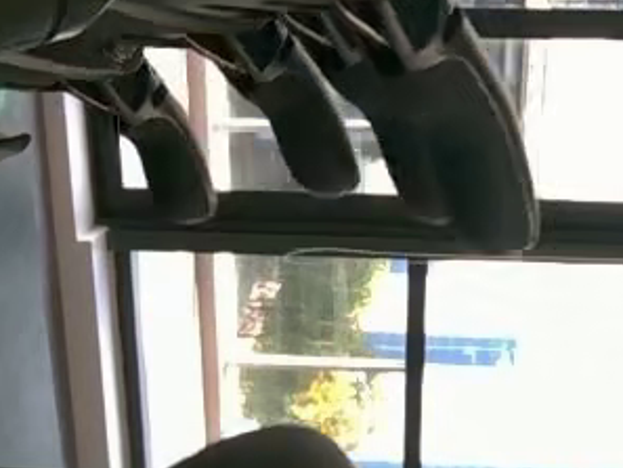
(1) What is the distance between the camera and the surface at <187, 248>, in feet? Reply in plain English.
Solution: From where the picture was taken, the surface at <187, 248> is about 9.7 feet away.
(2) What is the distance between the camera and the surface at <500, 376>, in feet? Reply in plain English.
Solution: From where the picture was taken, the surface at <500, 376> is about 9.9 feet away.
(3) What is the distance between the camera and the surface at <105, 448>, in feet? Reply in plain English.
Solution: From where the picture was taken, the surface at <105, 448> is about 10.0 feet away.
